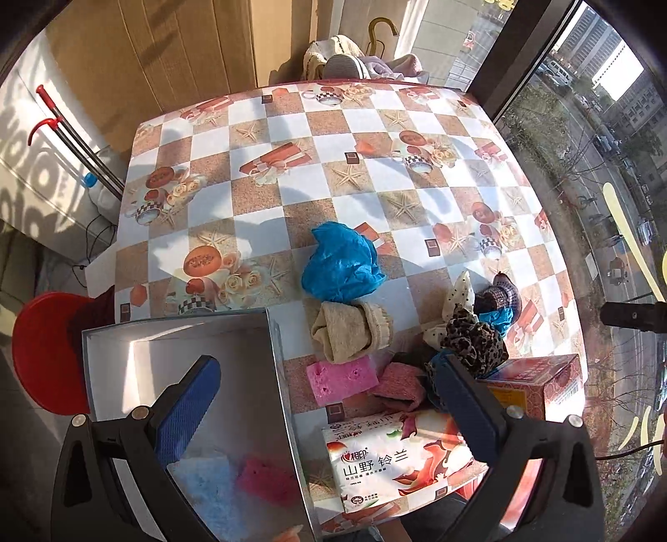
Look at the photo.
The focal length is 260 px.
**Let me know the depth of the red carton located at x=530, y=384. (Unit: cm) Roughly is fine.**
It's about 16 centimetres away.

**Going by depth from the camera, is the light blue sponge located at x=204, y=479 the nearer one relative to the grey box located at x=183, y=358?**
yes

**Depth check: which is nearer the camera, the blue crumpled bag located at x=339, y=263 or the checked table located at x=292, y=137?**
The blue crumpled bag is in front.

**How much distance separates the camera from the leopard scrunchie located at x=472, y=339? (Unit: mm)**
221 millimetres from the camera.

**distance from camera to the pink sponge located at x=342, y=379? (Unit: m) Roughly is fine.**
Roughly 0.26 metres.

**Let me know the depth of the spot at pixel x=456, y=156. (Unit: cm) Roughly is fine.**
That's 38 centimetres.

